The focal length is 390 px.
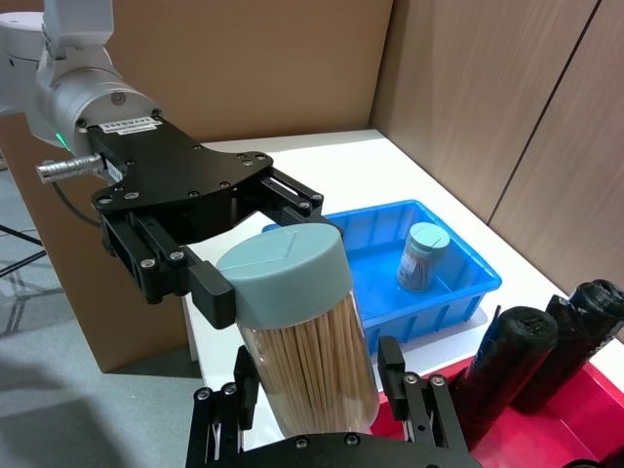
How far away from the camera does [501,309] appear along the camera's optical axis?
19.97 inches

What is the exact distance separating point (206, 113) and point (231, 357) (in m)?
0.498

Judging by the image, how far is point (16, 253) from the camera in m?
1.327

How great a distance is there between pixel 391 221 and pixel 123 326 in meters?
0.745

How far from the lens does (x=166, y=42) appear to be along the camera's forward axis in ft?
2.060

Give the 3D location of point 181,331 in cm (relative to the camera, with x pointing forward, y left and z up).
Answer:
(105.2, 35.3, -26.5)

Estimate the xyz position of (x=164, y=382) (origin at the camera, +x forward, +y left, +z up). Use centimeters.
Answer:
(101.5, 38.8, -39.4)

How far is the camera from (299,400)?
151 mm

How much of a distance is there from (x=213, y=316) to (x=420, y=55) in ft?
2.392

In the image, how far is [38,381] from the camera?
1.002m

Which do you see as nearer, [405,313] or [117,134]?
[117,134]

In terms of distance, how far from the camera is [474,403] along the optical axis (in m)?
0.311

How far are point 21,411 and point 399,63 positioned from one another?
1.204m

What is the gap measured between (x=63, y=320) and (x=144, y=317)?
0.379 metres

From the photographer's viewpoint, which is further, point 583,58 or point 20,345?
point 20,345

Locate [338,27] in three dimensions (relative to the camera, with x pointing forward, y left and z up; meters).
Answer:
(0.732, -0.055, 0.397)

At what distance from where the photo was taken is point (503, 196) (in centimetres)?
61.2

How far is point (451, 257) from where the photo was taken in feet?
1.634

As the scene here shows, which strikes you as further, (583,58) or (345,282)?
(583,58)

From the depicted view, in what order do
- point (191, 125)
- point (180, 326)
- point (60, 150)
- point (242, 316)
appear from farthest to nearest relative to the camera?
point (180, 326), point (191, 125), point (60, 150), point (242, 316)

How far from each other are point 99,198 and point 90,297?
32.04 inches

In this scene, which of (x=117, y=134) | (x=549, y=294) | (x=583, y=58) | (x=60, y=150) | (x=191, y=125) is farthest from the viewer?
(x=191, y=125)

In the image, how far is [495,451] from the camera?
35.7cm
